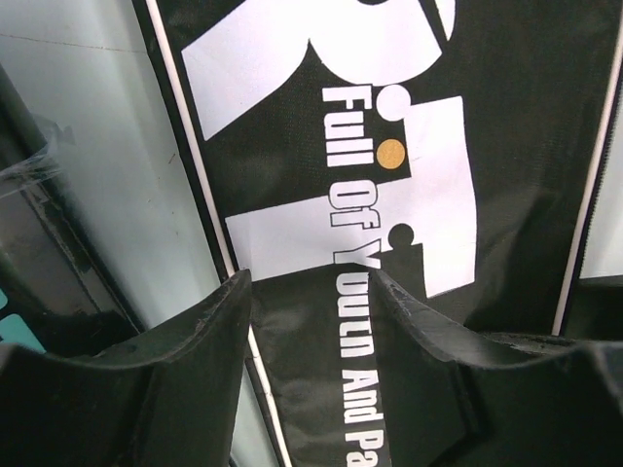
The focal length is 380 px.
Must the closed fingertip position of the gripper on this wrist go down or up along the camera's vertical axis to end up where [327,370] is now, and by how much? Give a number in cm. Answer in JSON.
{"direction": "down", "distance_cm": 4.8}

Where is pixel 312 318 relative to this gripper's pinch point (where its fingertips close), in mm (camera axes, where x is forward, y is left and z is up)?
(19, -2, -21)

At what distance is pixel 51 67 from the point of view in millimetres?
140

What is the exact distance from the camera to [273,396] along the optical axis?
183 mm

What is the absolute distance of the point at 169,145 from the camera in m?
0.154

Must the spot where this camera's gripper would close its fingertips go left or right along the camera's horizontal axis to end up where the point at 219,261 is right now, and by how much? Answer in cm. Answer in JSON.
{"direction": "left", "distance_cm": 3.7}

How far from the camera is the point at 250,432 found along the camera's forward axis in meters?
0.201

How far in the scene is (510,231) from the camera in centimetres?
16.9

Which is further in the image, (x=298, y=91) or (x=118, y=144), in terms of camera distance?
(x=118, y=144)

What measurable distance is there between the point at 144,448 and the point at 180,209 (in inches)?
4.48

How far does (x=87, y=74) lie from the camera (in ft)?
0.470

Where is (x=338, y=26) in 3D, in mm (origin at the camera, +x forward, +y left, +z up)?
(123, -8, 66)

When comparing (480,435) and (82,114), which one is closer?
(480,435)

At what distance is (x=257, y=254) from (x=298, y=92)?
2.52 inches

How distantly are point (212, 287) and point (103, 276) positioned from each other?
47 millimetres

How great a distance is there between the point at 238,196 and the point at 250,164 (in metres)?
0.013

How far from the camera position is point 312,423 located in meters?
0.192

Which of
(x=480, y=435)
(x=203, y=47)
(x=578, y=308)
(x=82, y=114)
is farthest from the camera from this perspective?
(x=578, y=308)

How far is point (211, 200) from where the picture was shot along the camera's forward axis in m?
0.146

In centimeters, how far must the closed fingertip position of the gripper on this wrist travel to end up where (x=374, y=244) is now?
3.1

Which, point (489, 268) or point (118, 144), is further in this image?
point (489, 268)

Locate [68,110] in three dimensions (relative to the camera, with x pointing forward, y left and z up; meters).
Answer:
(0.144, 0.094, 0.046)

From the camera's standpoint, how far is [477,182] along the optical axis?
0.153m

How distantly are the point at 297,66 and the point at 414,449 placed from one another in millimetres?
116

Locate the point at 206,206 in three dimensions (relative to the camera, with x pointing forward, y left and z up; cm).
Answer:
(14.7, 4.1, 0.9)

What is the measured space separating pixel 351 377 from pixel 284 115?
0.123 meters

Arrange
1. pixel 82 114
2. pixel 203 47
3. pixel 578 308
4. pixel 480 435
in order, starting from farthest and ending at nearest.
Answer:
pixel 578 308
pixel 82 114
pixel 203 47
pixel 480 435
